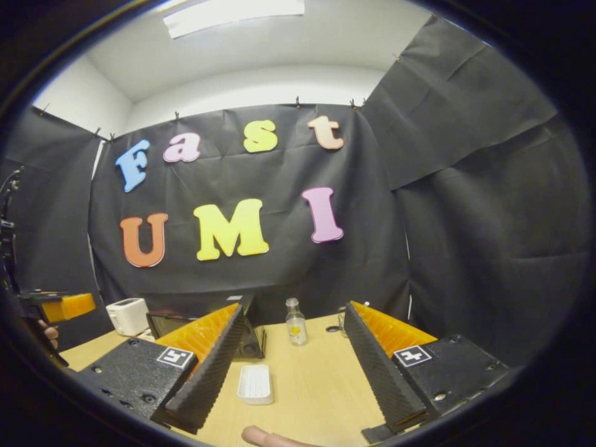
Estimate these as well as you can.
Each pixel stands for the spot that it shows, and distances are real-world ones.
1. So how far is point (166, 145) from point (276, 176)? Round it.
75 cm
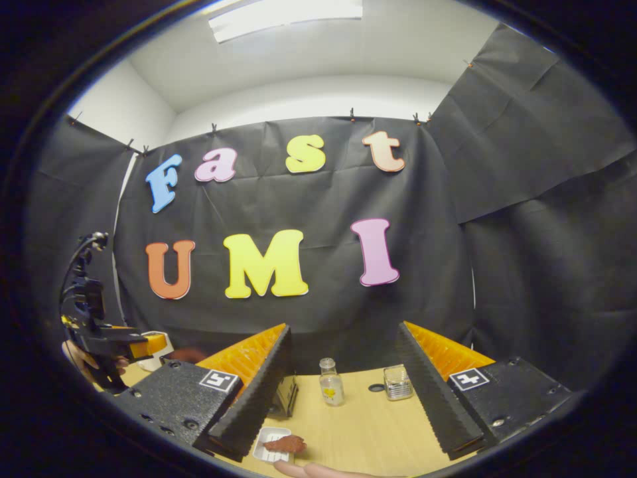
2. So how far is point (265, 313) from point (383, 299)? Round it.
49 cm
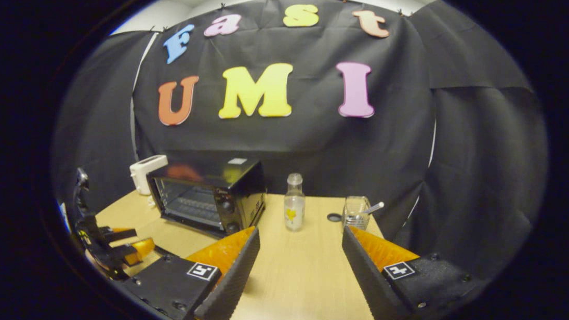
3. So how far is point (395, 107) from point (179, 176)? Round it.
91 cm
